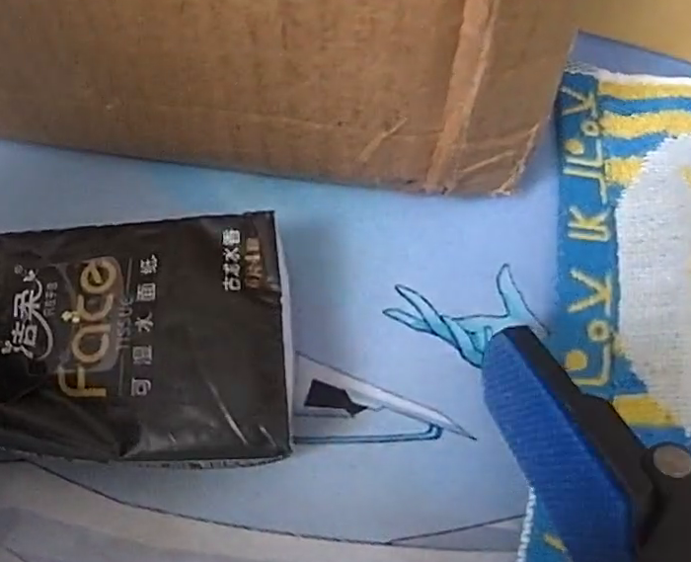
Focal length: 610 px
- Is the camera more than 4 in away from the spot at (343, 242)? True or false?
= True
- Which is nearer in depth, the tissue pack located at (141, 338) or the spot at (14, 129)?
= tissue pack located at (141, 338)
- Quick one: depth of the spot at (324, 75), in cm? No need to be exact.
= 11
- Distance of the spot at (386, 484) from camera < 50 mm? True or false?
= False
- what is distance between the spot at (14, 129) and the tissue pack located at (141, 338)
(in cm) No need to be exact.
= 8
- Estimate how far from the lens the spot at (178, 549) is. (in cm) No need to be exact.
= 11
